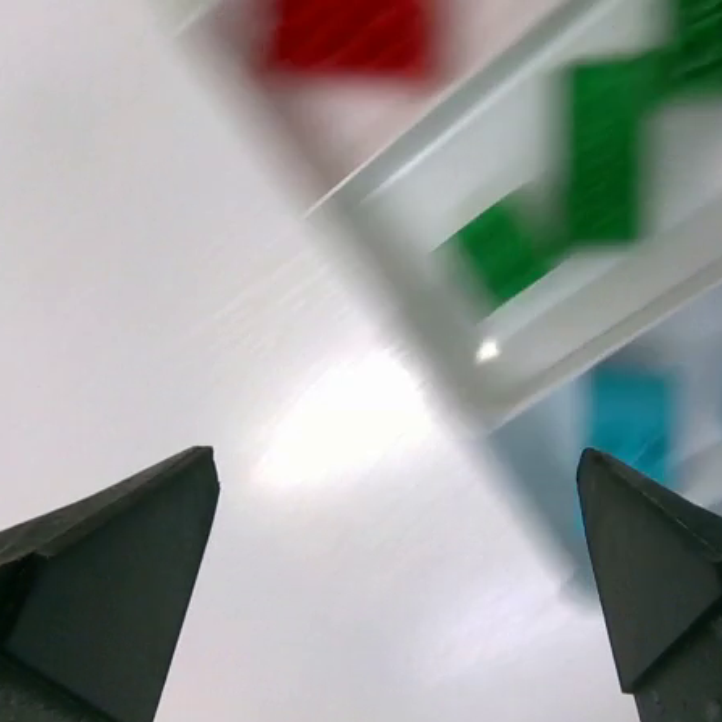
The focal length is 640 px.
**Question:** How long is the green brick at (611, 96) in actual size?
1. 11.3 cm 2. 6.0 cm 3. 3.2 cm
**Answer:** 2

